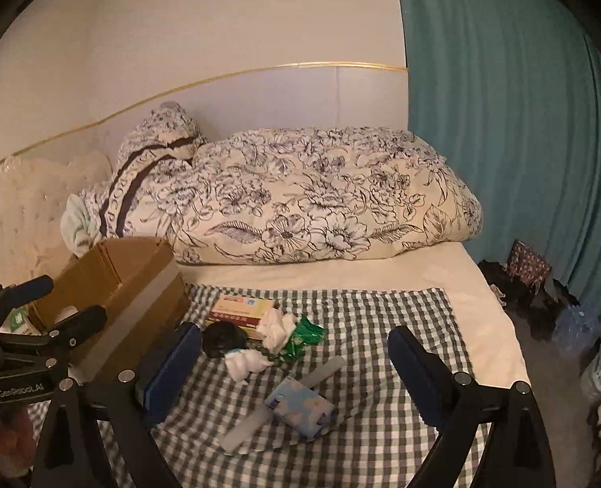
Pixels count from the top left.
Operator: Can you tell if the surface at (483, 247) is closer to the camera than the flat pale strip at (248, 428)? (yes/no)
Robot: No.
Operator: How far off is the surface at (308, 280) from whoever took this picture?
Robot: The surface at (308, 280) appears at a camera distance of 50.4 centimetres.
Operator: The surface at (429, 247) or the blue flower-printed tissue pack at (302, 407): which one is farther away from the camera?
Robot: In terms of distance to the camera, between the surface at (429, 247) and the blue flower-printed tissue pack at (302, 407) the larger belongs to the surface at (429, 247).
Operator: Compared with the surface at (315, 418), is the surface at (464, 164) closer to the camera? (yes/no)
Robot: No.
